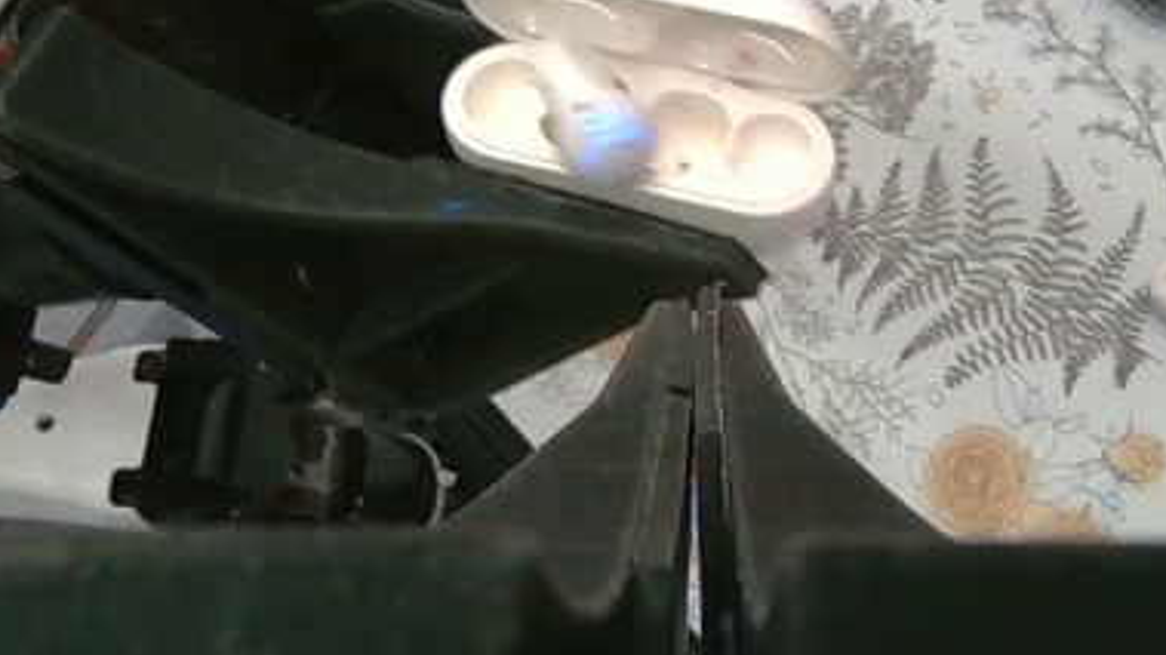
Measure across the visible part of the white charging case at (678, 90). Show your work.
Actual size ≈ 6.0 cm
Endpoints: (497, 33), (832, 139)
Size in the image = √((832 − 497)² + (139 − 33)²) = 351 px
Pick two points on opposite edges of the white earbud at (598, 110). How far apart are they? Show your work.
Actual size ≈ 1.3 cm
Endpoints: (556, 123), (633, 101)
Size in the image = √((633 − 556)² + (123 − 101)²) = 80 px
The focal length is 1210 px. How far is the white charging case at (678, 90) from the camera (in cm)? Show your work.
Depth = focal length × actual size / size in the image = 1210 × 6.0 / 351 = 20.7 cm
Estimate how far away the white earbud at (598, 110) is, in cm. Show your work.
Depth = focal length × actual size / size in the image = 1210 × 1.3 / 80 = 19.7 cm
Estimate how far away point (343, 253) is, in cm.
21.8
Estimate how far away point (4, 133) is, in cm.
17.7
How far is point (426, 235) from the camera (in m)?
0.196
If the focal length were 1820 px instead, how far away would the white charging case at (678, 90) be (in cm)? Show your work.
Depth = focal length × actual size / size in the image = 1820 × 6.0 / 351 = 31.1 cm
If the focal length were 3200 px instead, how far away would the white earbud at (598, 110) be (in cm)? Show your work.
Depth = focal length × actual size / size in the image = 3200 × 1.3 / 80 = 52.0 cm
